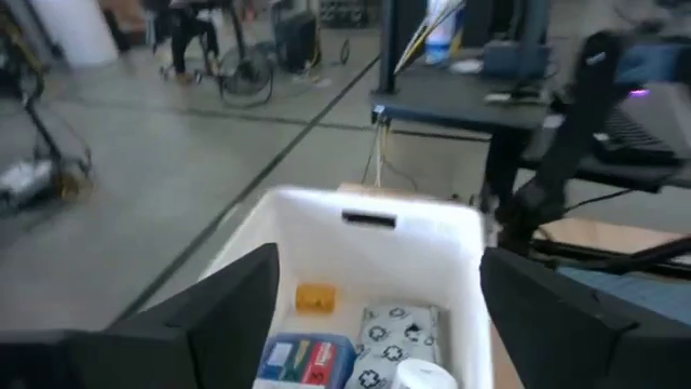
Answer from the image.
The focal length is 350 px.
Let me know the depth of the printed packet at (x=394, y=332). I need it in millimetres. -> 475 mm.
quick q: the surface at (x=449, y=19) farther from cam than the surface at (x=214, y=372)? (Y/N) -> Y.
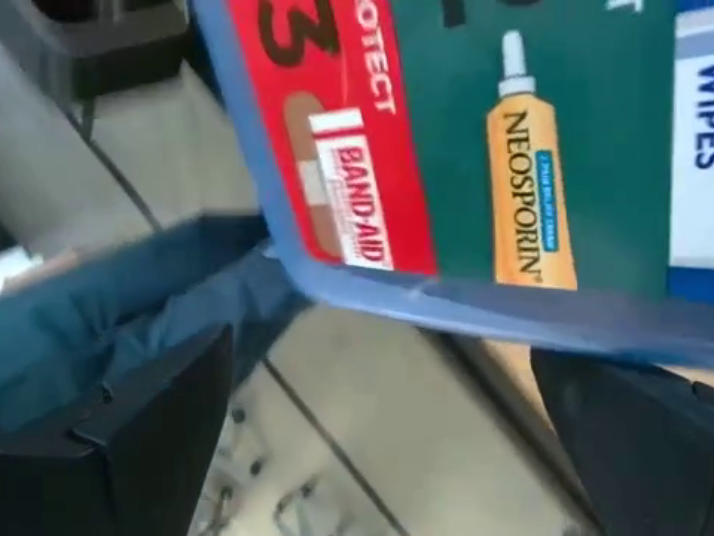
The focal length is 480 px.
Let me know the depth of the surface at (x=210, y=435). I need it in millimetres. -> 91 mm.
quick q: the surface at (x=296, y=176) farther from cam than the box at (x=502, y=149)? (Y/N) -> Y.
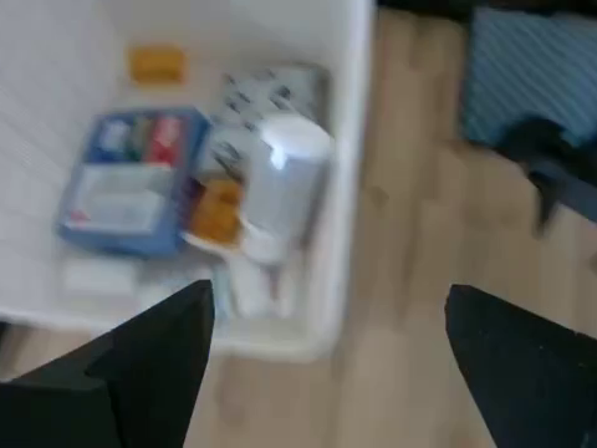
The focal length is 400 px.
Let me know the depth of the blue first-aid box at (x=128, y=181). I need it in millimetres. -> 393 mm.
